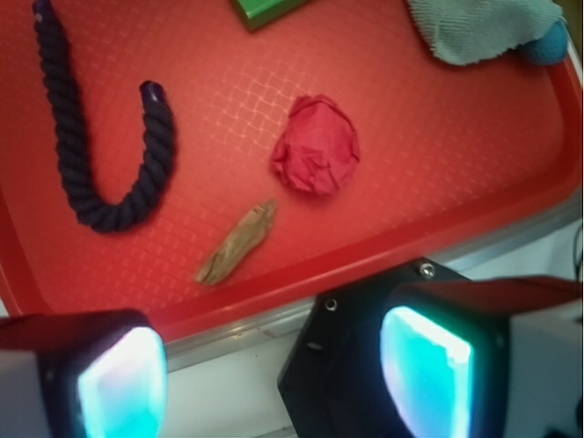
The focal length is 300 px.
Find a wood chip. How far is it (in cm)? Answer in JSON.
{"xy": [254, 227], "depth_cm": 17.3}
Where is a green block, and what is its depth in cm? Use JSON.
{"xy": [260, 14], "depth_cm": 16.5}
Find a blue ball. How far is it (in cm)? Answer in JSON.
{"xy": [548, 50], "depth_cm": 16.4}
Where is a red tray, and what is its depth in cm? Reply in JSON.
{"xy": [471, 150], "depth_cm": 18.9}
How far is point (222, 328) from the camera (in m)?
0.180
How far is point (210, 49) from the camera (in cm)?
17.6
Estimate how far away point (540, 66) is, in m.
0.185
